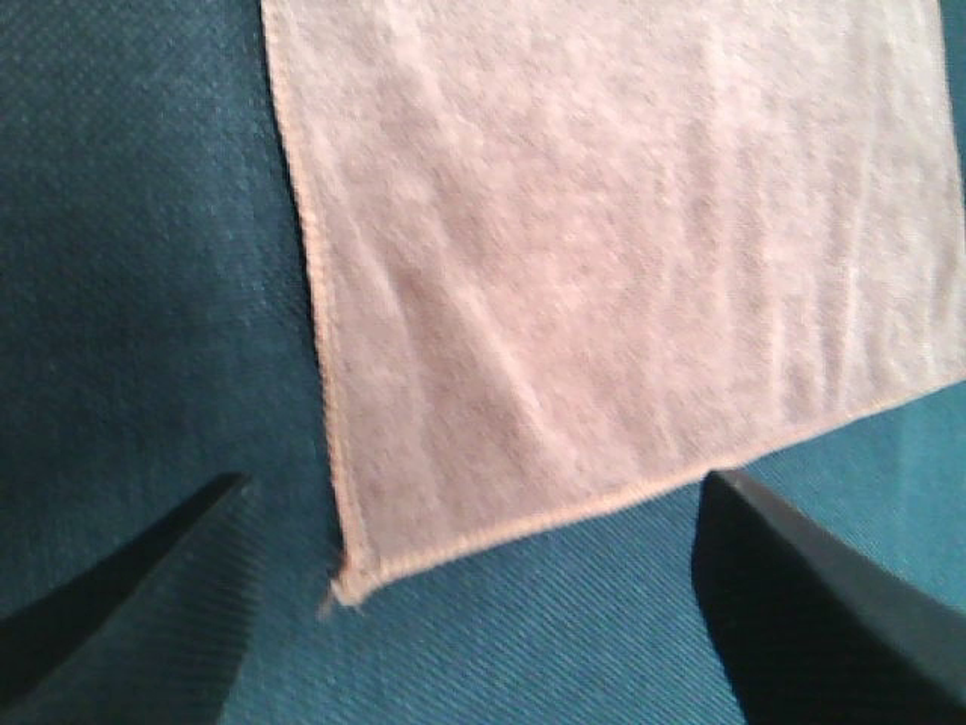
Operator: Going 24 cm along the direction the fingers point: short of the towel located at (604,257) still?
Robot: No
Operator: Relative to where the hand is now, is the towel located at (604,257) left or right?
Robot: Right
